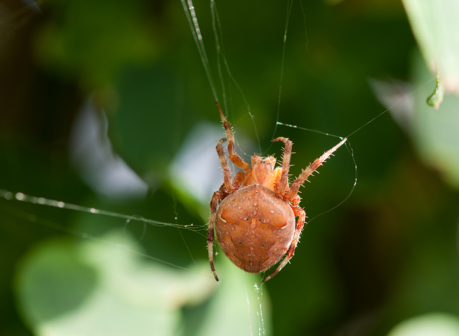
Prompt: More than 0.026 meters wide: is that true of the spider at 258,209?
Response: No

